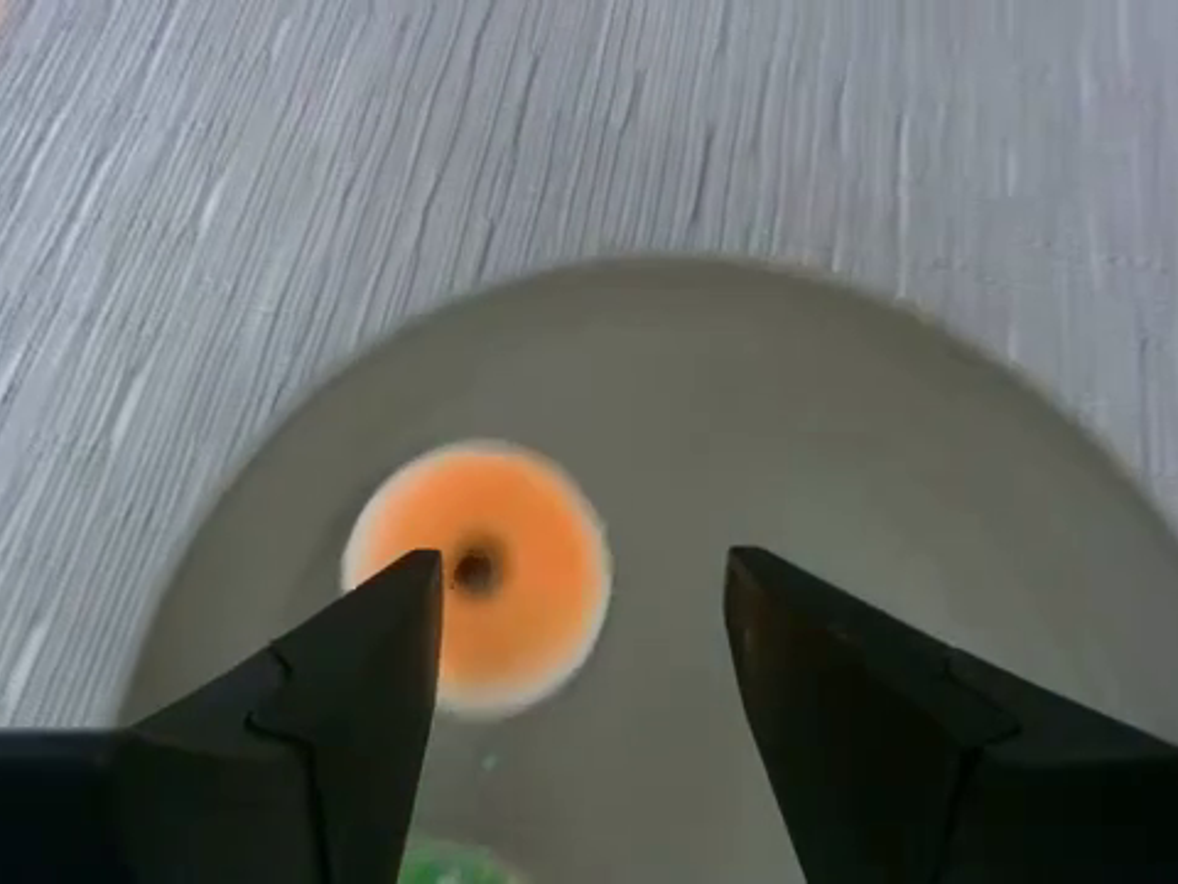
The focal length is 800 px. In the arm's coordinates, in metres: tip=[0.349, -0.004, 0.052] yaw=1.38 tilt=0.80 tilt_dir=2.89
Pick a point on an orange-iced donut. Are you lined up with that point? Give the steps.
Orange-iced donut: at (474, 570)
Where the gripper would land if lowered straight down: (563, 646)
Offset right in the picture ≈ -0.016 m
Offset up in the picture ≈ 0.014 m
Picture right, in the arm's axes = (cos(yaw), sin(yaw)) = (cos(1.38), sin(1.38)) = (0.190, 0.982)
Picture up, in the arm's axes = (-sin(yaw), cos(yaw)) = (-0.982, 0.190)
Move = offset right × picture right + offset up × picture up = -0.016 × (0.190, 0.982) + 0.014 × (-0.982, 0.190) = (-0.017, -0.013) m
Target = tip + move = (0.349, -0.004) + (-0.017, -0.013) = (0.332, -0.017) m
Distance to move = √((-0.017)² + (-0.013)²) = 0.021 m
Lined up (within 0.02 m)? 0.021 ≥ 0.02, so no
